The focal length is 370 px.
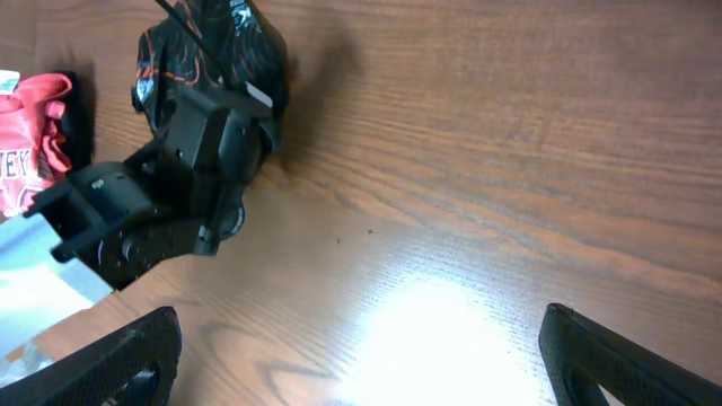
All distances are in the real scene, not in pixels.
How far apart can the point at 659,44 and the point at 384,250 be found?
0.867 feet

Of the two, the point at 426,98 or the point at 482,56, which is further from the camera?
the point at 426,98

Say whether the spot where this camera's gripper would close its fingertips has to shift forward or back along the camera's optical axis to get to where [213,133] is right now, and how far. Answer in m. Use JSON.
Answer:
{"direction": "forward", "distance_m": 0.175}

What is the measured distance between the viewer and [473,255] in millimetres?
317

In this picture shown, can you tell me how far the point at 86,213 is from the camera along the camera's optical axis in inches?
9.44

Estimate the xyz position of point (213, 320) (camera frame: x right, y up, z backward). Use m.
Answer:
(-0.190, -0.158, -0.481)

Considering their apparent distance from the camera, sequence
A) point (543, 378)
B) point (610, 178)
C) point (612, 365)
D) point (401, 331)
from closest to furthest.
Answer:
point (612, 365) → point (610, 178) → point (543, 378) → point (401, 331)

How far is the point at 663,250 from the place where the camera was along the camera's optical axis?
0.253m

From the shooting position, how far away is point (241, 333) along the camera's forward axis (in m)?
0.456

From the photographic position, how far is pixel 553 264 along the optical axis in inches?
11.30

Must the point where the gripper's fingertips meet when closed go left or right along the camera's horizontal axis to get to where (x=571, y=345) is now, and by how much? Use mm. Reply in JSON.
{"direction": "right", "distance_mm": 47}

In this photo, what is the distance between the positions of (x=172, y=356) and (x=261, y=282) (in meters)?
0.355

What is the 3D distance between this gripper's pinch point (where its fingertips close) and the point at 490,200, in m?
0.245

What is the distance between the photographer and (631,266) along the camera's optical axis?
263 millimetres

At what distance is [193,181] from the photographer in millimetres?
274

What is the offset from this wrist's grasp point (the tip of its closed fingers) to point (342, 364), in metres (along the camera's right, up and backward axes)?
(-0.016, -0.138, -0.290)

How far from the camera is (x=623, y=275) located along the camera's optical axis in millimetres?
265

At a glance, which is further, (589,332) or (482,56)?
(482,56)

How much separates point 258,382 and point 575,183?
1.334 ft

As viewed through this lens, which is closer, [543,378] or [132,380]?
[132,380]

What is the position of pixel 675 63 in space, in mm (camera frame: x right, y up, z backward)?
(217, 94, -248)

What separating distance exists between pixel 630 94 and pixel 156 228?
34.8 centimetres

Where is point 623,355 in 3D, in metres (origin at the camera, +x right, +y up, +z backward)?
(0.050, -0.029, -0.068)

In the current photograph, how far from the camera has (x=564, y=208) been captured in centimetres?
28.3

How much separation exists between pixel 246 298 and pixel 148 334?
390 mm

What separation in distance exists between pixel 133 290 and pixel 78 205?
0.391 m

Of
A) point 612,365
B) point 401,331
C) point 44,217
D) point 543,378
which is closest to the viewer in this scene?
point 612,365
